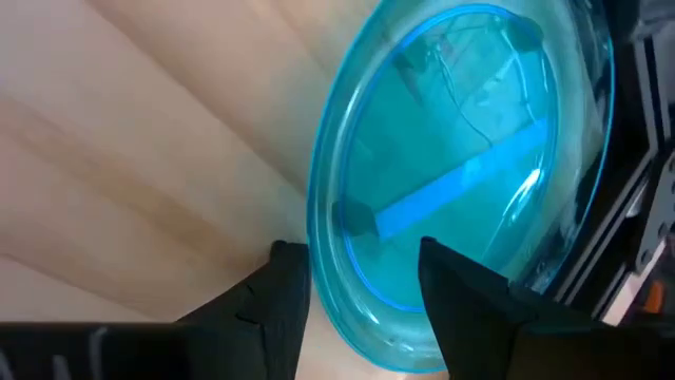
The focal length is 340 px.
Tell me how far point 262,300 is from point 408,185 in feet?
0.28

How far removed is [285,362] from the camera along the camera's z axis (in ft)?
0.25

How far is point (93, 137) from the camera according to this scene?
0.08 m

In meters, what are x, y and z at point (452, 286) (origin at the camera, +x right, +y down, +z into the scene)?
(0.028, 0.022, 0.081)

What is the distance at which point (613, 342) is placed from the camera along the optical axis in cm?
4.1

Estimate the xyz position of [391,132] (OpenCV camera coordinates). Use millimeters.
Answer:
(21, -22, 127)

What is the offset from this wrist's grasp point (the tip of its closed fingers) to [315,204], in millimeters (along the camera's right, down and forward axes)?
(-17, -14, 9)

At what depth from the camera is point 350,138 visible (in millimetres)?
120

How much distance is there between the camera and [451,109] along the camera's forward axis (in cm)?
13.8

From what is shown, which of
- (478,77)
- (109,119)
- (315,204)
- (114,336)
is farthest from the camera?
(478,77)

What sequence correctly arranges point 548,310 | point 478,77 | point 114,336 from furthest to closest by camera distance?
point 478,77 > point 548,310 > point 114,336

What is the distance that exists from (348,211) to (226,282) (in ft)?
0.16

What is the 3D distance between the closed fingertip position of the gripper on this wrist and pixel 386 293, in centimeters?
4.4

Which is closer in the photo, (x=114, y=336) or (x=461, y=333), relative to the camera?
(x=114, y=336)

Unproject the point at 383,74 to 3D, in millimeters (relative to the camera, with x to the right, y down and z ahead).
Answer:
(17, -42, 120)

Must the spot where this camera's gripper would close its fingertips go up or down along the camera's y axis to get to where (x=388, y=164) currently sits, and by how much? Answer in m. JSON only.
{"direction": "up", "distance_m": 0.029}

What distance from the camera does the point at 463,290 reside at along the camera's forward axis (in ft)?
0.25

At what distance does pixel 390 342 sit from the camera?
15.2 cm

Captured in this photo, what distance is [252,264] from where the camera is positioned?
4.34 inches

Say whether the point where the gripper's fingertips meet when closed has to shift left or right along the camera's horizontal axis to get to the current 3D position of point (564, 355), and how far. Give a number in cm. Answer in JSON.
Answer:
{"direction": "right", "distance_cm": 2.2}

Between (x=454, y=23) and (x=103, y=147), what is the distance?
12.5cm

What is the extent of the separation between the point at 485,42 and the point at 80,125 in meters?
0.14

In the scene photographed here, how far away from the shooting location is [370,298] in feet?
0.47

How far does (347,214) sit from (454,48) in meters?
0.08

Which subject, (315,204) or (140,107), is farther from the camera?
(315,204)

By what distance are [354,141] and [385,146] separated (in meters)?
0.01
